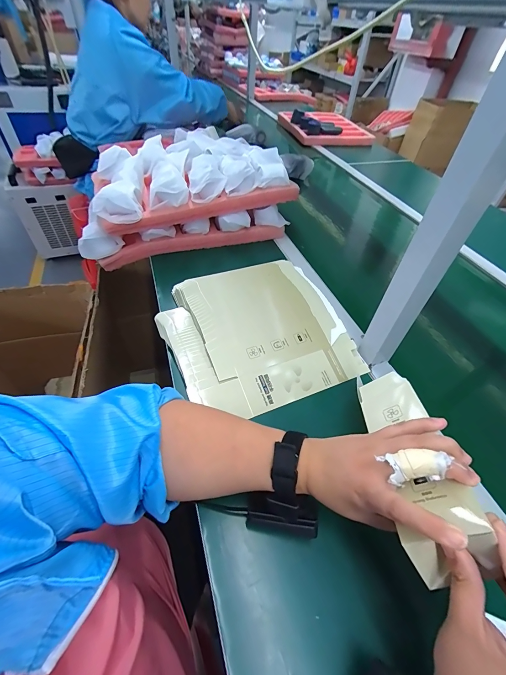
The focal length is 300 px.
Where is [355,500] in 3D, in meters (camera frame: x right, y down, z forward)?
(0.087, 0.138, 0.251)

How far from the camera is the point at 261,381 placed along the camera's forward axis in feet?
1.428

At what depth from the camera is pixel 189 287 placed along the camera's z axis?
514mm

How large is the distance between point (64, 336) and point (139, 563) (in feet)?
2.635

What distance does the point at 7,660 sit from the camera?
144mm

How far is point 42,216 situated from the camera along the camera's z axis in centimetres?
154.9

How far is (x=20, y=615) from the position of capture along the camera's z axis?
0.443 ft

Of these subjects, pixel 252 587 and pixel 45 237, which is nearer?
pixel 252 587

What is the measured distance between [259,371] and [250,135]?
3.791 feet

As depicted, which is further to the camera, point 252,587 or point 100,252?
point 100,252

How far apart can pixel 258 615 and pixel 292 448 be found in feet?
0.516

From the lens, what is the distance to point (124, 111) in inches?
41.01

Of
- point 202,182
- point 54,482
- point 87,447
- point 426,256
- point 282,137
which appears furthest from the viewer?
point 282,137

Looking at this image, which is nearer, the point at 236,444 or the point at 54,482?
the point at 54,482

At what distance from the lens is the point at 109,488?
0.257m

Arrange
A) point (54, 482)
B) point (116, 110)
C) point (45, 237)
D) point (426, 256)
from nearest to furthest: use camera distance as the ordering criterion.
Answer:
point (54, 482), point (426, 256), point (116, 110), point (45, 237)

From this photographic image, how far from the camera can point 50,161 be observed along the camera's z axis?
1387mm

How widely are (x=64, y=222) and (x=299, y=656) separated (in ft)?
6.255

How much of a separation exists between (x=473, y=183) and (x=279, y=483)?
34.3cm

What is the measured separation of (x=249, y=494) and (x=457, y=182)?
1.251 ft

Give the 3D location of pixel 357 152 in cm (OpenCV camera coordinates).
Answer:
(48.0, -84.9, 136.4)

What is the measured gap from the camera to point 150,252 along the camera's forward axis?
639mm

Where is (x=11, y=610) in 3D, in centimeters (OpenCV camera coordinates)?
(-10.7, 12.1, 13.1)
